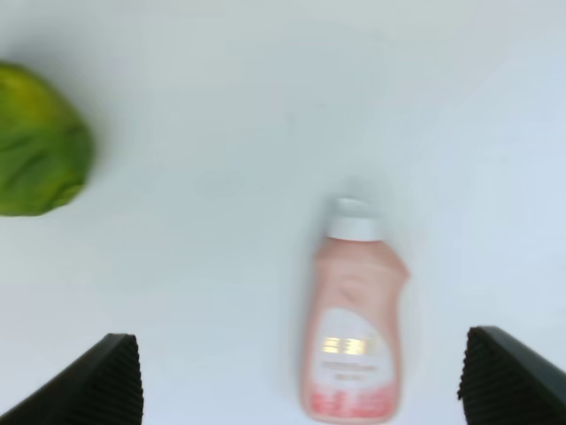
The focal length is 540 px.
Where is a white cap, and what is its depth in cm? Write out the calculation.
Location: (352, 221)
Endpoints: (332, 217), (377, 222)
Size in the image = √((377 − 332)² + (222 − 217)²) = 45 px
True size ≈ 2.4 cm
Distance from the camera = focal length × true size ÷ size in the image = 540 × 2.4 ÷ 45 = 28.8 cm
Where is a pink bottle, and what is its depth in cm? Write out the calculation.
Location: (352, 356)
Endpoints: (312, 308), (396, 314)
Size in the image = √((396 − 312)² + (314 − 308)²) = 84 px
True size ≈ 4.3 cm
Distance from the camera = focal length × true size ÷ size in the image = 540 × 4.3 ÷ 84 = 27.6 cm
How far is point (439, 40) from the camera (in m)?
0.28
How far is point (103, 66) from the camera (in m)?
0.28
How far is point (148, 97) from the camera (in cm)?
27.7
